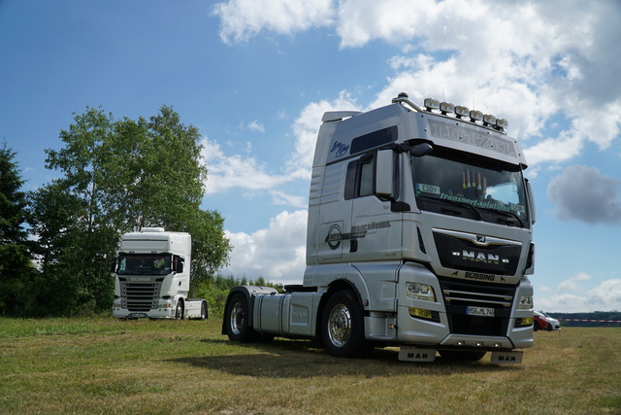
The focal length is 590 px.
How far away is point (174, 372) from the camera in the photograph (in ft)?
25.8

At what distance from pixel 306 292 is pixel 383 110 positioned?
3644 mm

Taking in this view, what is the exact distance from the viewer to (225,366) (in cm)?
866

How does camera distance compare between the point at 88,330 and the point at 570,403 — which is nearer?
the point at 570,403

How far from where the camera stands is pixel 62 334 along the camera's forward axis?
16250 mm

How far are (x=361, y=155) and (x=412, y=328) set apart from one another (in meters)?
3.12

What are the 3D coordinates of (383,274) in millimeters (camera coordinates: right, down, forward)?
(1128, 1031, 9117)

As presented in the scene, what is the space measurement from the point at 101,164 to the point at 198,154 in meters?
12.6

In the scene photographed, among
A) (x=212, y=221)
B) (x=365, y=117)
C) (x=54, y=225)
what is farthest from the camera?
(x=212, y=221)

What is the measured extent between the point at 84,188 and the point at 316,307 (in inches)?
1252

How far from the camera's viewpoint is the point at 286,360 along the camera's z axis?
9766mm

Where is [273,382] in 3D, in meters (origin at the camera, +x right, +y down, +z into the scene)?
(-0.44, 2.07, 7.00)

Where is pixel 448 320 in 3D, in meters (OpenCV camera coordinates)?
(2.10, 1.71, 8.98)

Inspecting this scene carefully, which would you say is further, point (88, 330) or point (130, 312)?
point (130, 312)

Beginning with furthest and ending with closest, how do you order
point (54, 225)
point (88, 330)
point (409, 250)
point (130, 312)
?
point (54, 225), point (130, 312), point (88, 330), point (409, 250)

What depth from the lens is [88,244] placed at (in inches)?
1462

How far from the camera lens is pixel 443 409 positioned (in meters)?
5.43

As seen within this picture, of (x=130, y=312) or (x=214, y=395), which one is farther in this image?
(x=130, y=312)

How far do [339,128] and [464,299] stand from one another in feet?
13.0

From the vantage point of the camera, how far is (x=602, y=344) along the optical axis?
58.4 ft

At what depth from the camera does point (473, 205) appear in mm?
9539

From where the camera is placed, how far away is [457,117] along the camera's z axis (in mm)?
10250

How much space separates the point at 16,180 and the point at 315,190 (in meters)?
31.8
